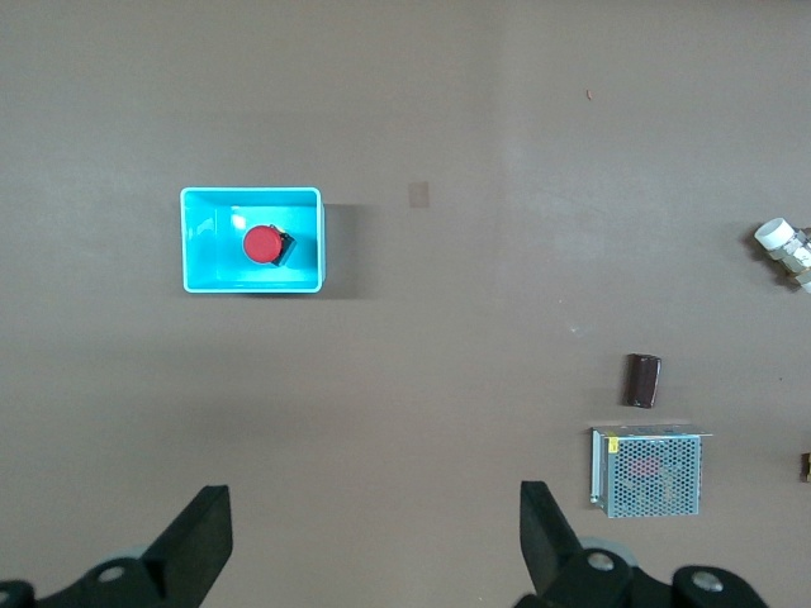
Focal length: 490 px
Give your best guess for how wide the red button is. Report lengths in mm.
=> 38
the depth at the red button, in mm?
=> 503
